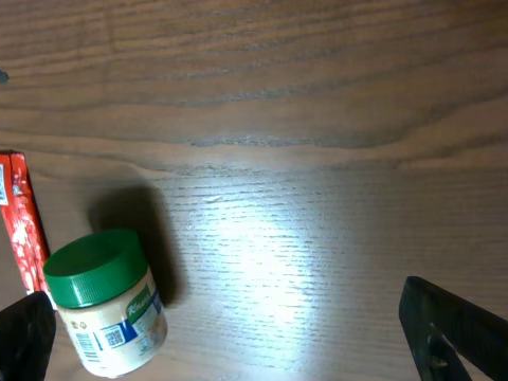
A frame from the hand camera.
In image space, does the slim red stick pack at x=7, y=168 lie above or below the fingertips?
Above.
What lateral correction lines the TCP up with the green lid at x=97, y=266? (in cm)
7.4cm to the left.
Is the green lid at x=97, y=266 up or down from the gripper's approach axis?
Down.
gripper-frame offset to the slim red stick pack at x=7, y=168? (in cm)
16.5cm to the left, 2.5cm down, 17.6cm forward.
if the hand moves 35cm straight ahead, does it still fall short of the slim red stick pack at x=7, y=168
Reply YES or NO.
NO.
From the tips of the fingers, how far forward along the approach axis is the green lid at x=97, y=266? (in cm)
10.0cm.
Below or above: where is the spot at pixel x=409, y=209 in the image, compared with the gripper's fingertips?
Above.
